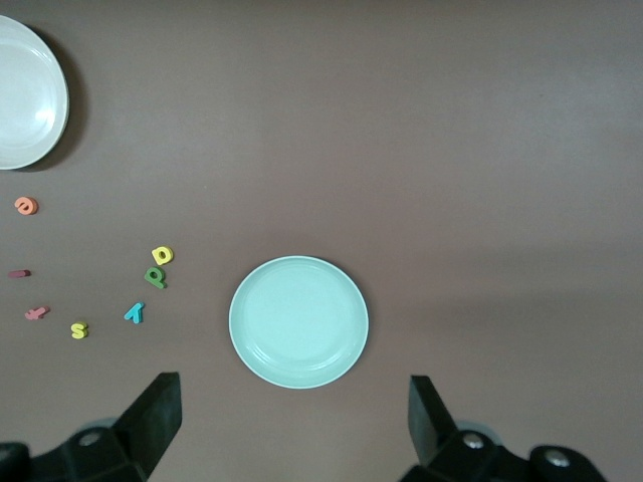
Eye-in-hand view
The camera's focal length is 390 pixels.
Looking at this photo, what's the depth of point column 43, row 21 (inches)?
20.6 in.
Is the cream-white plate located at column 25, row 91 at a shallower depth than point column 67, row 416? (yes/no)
Yes.
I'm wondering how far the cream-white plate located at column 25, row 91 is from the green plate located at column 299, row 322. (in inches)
19.8 in.
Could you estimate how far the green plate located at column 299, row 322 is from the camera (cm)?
57.2 cm.
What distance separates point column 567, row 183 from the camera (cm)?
52.6 cm.
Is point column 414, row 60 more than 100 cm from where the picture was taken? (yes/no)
No.
